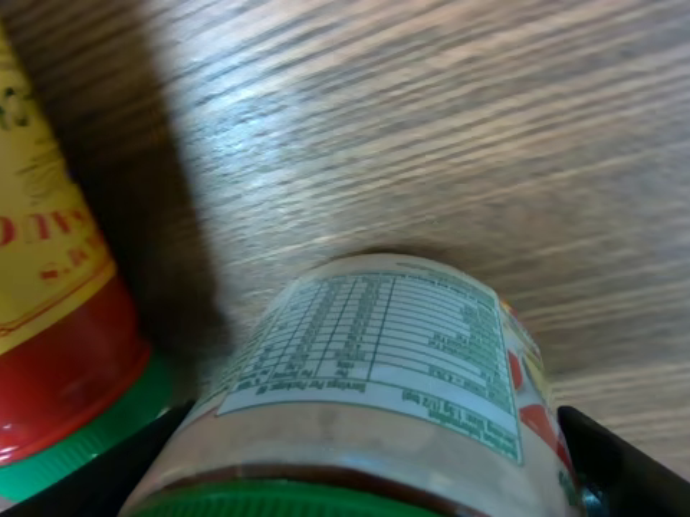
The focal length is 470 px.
Q: distance from camera to the sauce bottle at <6, 273>?
A: 42 mm
B: 82 mm
C: 21 mm
D: 11 mm
A: B
Q: How much distance separates the camera from the spot at <305, 229>?
A: 104 mm
B: 41 mm
C: 65 mm
A: A
Q: Compared with the spot at <81, 154>, is the spot at <564, 451> closer to the camera?
A: No
B: Yes
A: B
Q: For the log: distance between the spot at <148, 252> and the sauce bottle at <6, 273>?
A: 73 mm
B: 34 mm
A: B
Q: The spot at <148, 252> — depth?
A: 115 mm
B: 65 mm
A: A
Q: How far is the spot at <81, 154> away from the spot at <76, 310>?
A: 38 mm
B: 19 mm
A: A
